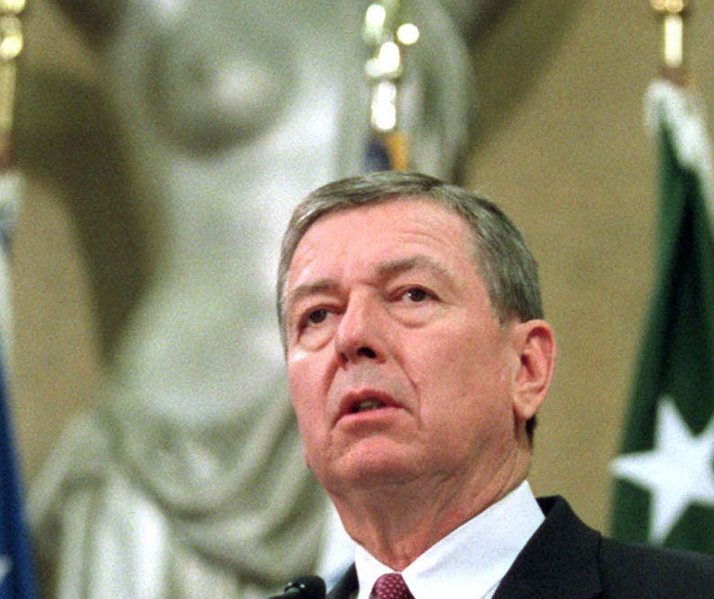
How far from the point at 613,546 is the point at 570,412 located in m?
6.25

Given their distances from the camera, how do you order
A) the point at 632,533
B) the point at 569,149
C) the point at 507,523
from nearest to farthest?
the point at 507,523 → the point at 632,533 → the point at 569,149

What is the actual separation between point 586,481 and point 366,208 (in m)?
5.83

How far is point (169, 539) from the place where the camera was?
351 inches

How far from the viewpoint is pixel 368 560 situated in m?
4.29

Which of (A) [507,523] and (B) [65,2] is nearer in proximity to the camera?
(A) [507,523]

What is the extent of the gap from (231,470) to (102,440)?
36 centimetres

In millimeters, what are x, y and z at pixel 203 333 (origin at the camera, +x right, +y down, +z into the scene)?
(-381, 83, 9317)

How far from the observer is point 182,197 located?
9544 millimetres

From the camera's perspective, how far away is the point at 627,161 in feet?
35.0

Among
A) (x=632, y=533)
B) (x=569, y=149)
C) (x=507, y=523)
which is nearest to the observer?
(x=507, y=523)

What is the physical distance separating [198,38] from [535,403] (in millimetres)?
5124

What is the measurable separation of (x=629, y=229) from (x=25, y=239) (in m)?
1.72

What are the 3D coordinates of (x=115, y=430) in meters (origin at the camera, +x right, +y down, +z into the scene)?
(-0.59, 0.32, 9.16)

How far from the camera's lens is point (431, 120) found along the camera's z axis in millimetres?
9489

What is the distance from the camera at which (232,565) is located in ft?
29.1

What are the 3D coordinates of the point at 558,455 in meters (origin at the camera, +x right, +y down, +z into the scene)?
(0.55, 0.43, 10.34)

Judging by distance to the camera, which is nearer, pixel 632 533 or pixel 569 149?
pixel 632 533

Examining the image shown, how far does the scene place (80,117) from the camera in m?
10.3

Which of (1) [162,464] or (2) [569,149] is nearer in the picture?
(1) [162,464]

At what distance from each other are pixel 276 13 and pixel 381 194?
517 cm

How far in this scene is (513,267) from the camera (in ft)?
15.0

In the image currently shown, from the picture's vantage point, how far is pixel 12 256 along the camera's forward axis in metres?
10.1
